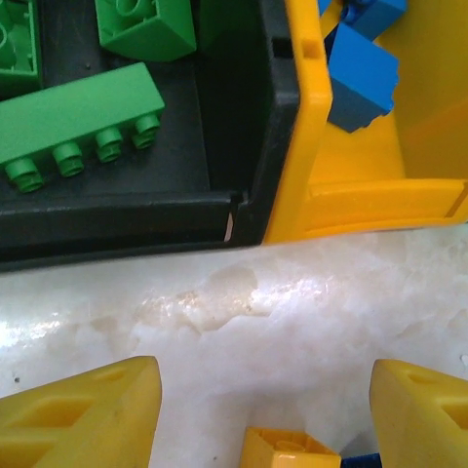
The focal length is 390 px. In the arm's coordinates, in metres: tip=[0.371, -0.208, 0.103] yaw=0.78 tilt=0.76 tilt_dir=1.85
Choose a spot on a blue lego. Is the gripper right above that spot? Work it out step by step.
Blue lego: at (363, 70)
Where the gripper would land: (184, 347)
Error right in the picture ≈ 0.071 m
Error up in the picture ≈ 0.133 m
Picture right, in the arm's axes = (cos(yaw), sin(yaw)) = (cos(0.78), sin(0.78)) = (0.711, 0.703)
Picture up, in the arm's axes = (-sin(yaw), cos(yaw)) = (-0.703, 0.711)
Move = error right × picture right + error up × picture up = 0.071 × (0.711, 0.703) + 0.133 × (-0.703, 0.711) = (-0.043, 0.144) m
Goal = tip + move = (0.371, -0.208) + (-0.043, 0.144) = (0.328, -0.064) m
Distance to move = √((-0.043)² + 0.144²) = 0.150 m
Lined up (within 0.02 m)? 0.150 ≥ 0.02, so no
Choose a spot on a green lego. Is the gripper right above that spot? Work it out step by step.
Green lego: at (27, 134)
Where the gripper would land: (184, 347)
Error right in the picture ≈ -0.065 m
Error up in the picture ≈ 0.075 m
Picture right, in the arm's axes = (cos(yaw), sin(yaw)) = (cos(0.78), sin(0.78)) = (0.711, 0.703)
Picture up, in the arm's axes = (-sin(yaw), cos(yaw)) = (-0.703, 0.711)
Move = error right × picture right + error up × picture up = -0.065 × (0.711, 0.703) + 0.075 × (-0.703, 0.711) = (-0.099, 0.008) m
Goal = tip + move = (0.371, -0.208) + (-0.099, 0.008) = (0.272, -0.200) m
Distance to move = √((-0.099)² + 0.008²) = 0.099 m
Lined up (within 0.02 m)? 0.099 ≥ 0.02, so no
